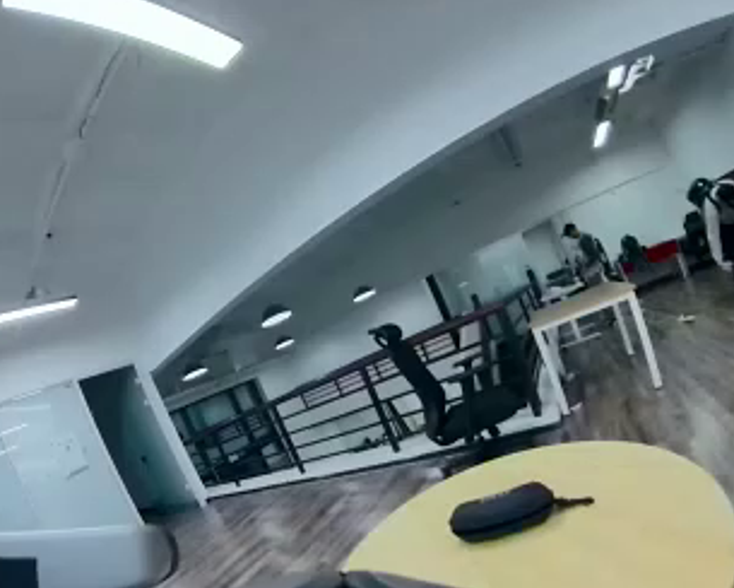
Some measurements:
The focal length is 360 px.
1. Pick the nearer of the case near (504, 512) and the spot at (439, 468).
the case near (504, 512)
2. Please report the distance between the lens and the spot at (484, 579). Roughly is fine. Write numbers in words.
thirty-six centimetres
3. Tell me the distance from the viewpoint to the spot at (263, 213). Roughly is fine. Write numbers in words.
three hundred forty-seven centimetres
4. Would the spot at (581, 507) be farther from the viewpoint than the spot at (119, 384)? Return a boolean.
false
